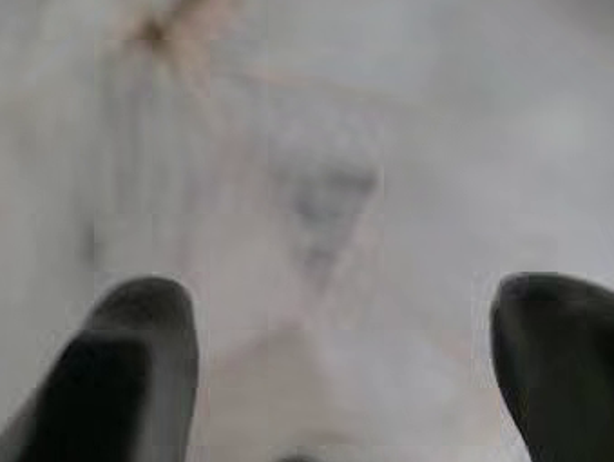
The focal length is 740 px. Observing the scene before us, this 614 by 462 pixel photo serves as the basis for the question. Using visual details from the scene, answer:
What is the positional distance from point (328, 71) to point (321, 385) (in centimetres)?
28.4

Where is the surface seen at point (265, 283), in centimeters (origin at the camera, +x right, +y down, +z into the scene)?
(-3.7, 4.7, 64.5)

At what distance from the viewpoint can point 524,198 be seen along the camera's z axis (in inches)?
25.41

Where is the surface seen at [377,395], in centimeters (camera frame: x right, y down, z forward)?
(5.9, 13.9, 61.5)

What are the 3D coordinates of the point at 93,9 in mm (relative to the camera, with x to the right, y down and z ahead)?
(-217, -223, 755)

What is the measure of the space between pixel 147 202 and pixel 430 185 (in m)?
0.254

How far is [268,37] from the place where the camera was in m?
0.702

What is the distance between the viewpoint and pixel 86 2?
29.98 inches

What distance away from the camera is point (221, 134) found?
680mm

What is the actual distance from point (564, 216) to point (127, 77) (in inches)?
16.57

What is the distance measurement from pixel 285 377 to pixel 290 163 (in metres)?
0.191

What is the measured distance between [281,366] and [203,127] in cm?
23.1

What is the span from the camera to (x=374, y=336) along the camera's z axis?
0.627m

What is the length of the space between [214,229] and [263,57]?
169mm

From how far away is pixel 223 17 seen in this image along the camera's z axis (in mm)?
713

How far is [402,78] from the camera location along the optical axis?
68.1 centimetres

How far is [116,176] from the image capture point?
26.97 inches

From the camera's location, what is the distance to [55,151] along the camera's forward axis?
71.5cm
